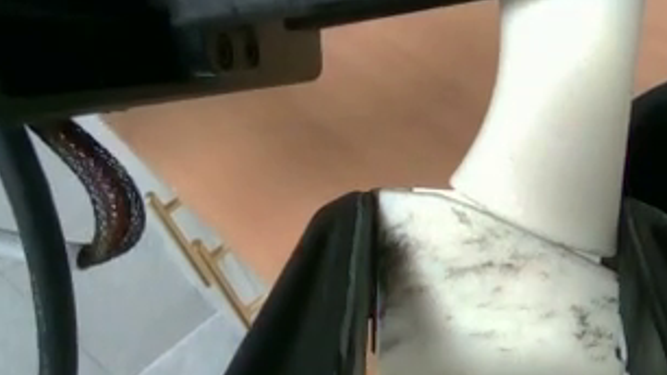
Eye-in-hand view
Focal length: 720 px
1. Let me know the depth of the surface at (27,173). Use a full sentence.
In camera coordinates, the surface at (27,173) has a depth of 0.129 meters.
2. Measure the surface at (273,158) to the surface at (474,234), straight line. Use a full sentence.
distance from the surface at (273,158) to the surface at (474,234) is roughly 0.486 meters
3. Checking: how far is the surface at (1,114) from my camera right now? Use a full sentence.
The surface at (1,114) has a depth from the camera of 0.104 meters.
4. Camera-to-surface at (273,158) range? Use a full sentence.
The depth of the surface at (273,158) is 0.599 meters.
